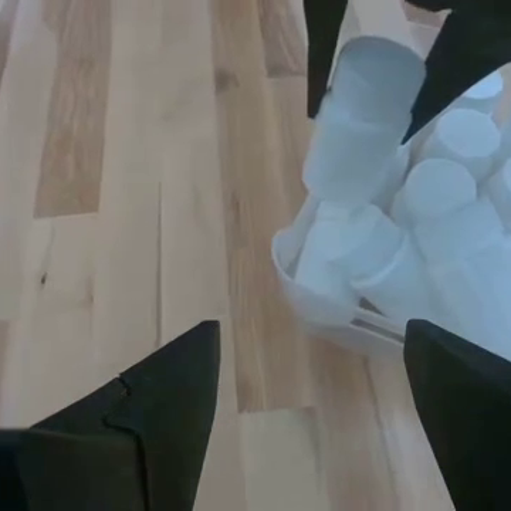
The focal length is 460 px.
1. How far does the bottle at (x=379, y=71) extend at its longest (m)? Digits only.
0.077
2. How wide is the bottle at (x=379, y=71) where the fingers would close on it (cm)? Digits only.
3.7
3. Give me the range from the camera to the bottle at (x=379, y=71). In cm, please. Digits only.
18.5
